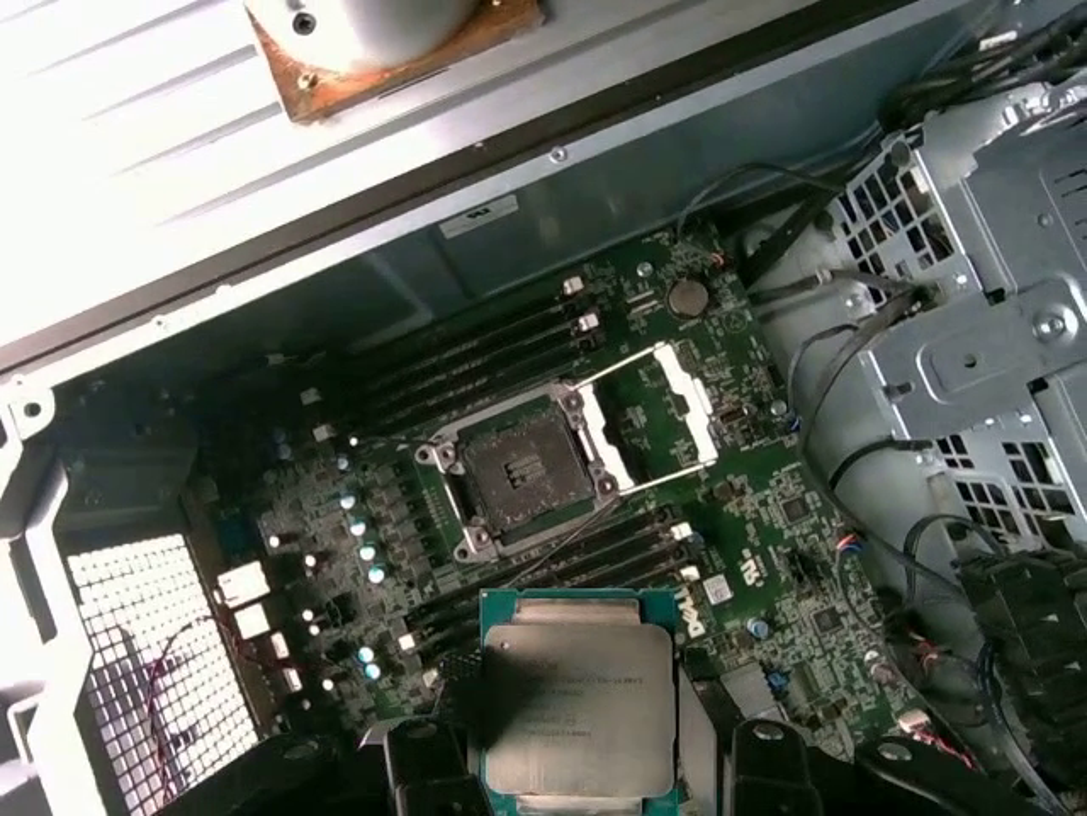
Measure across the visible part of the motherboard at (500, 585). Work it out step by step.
Actual size ≈ 28.2 cm
Endpoints: (291, 661), (803, 475)
Size in pixels = sqrt((803 - 291)^2 + (661 - 475)^2) = 545 px
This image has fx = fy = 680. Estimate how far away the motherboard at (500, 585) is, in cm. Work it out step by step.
Distance from the camera = focal length * actual size / size in pixels = 680 * 28.2 / 545 = 35.2 cm
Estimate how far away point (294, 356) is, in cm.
33.2
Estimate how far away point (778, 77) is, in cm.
21.0
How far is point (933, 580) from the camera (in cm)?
32.4
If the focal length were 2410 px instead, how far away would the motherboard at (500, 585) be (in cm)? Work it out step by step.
Distance from the camera = focal length * actual size / size in pixels = 2410 * 28.2 / 545 = 124.7 cm
